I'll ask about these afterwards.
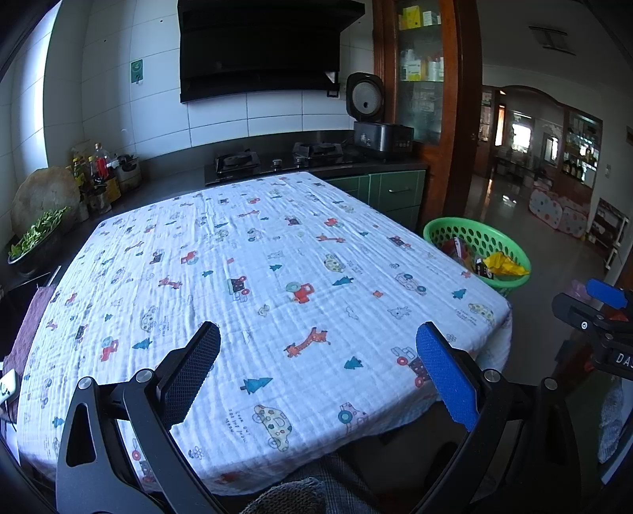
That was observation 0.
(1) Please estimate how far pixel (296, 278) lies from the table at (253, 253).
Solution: 10.2 centimeters
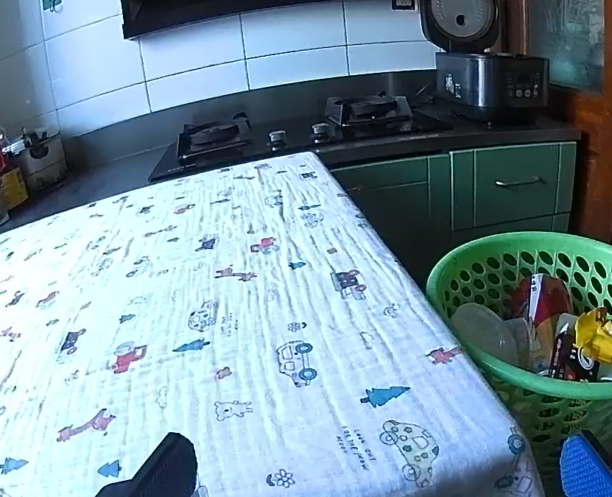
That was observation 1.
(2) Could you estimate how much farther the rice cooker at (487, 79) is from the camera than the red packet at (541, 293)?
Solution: 57.8 centimeters
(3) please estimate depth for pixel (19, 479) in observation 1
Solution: 25.1 centimeters
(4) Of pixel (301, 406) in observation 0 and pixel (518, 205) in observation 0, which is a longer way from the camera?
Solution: Pixel (518, 205) in observation 0
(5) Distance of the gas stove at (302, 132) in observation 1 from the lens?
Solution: 119.3 centimeters
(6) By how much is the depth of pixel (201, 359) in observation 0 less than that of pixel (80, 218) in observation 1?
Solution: 71.7 centimeters
